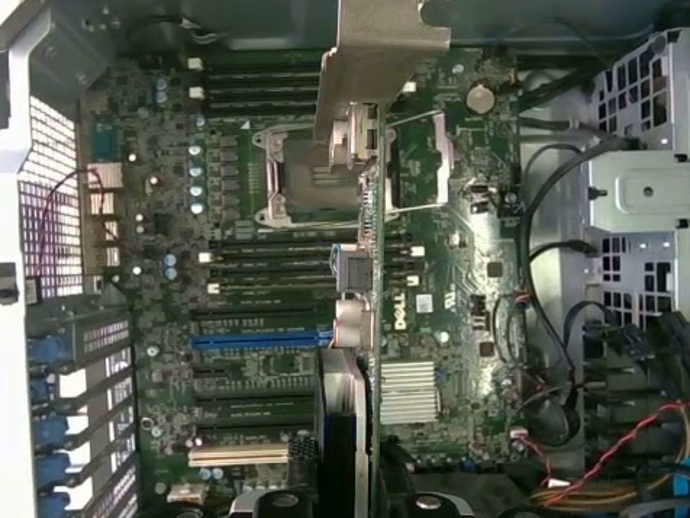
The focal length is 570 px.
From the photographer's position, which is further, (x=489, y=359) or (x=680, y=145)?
(x=489, y=359)

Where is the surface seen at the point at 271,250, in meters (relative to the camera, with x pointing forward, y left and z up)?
(0.408, 0.053, 0.006)

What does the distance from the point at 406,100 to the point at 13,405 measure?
312 millimetres

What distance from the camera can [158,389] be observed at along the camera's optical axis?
403 mm

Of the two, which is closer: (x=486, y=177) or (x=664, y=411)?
(x=664, y=411)

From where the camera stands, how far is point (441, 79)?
42.0 centimetres

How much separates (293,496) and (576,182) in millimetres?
391

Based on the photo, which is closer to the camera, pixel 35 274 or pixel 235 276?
pixel 35 274

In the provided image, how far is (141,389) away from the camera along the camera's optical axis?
1.322 feet

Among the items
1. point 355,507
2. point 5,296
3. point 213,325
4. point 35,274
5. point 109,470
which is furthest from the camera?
point 213,325

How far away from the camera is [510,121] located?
42.4cm

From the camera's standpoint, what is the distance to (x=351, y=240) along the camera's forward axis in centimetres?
41.2

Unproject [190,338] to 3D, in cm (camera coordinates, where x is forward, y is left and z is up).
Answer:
(40.3, 11.1, -5.7)

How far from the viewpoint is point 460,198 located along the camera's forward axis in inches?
16.50

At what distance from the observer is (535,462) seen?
413mm

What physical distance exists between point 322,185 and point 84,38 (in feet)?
0.574

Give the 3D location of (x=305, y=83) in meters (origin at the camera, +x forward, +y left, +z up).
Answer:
(0.411, 0.029, 0.125)

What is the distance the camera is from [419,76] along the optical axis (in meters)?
0.418

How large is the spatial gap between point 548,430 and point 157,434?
285mm

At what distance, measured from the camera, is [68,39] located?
0.987 feet

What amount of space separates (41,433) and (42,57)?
18.9 centimetres

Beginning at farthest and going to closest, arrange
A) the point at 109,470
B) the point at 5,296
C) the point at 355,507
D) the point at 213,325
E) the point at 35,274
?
the point at 213,325
the point at 109,470
the point at 35,274
the point at 5,296
the point at 355,507

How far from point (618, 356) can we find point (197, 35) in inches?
13.35
